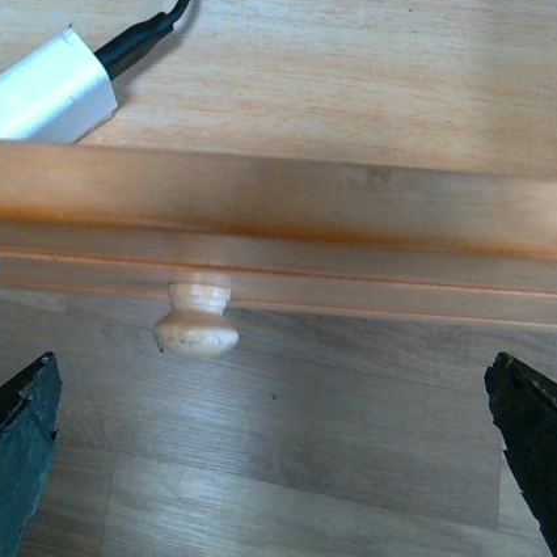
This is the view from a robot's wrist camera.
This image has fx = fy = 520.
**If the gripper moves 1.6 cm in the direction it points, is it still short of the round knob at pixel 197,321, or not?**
yes

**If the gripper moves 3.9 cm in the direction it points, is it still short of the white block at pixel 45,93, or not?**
yes

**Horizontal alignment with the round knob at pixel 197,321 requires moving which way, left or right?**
left

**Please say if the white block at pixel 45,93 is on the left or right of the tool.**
left

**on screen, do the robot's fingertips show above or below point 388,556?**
above

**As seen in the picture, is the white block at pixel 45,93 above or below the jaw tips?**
above

